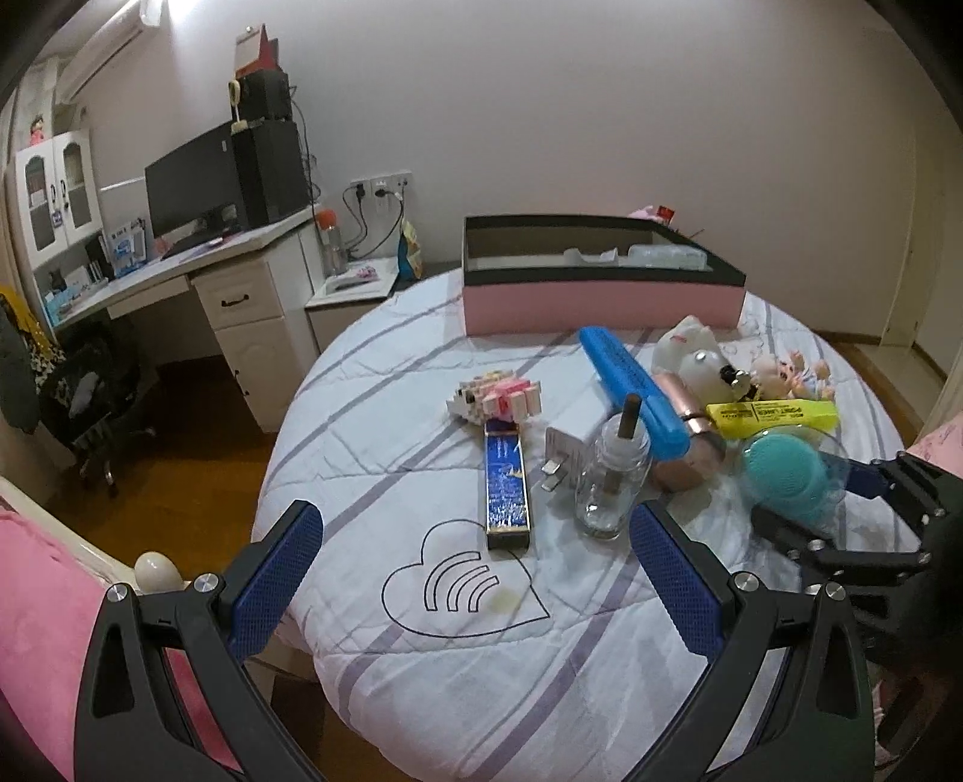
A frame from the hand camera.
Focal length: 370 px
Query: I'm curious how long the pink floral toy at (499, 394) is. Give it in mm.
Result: Estimated 53 millimetres.
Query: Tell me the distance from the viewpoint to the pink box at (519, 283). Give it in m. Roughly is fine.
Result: It's roughly 0.28 metres from the lens.
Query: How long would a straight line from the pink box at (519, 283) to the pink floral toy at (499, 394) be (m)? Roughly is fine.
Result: They're about 0.12 metres apart.
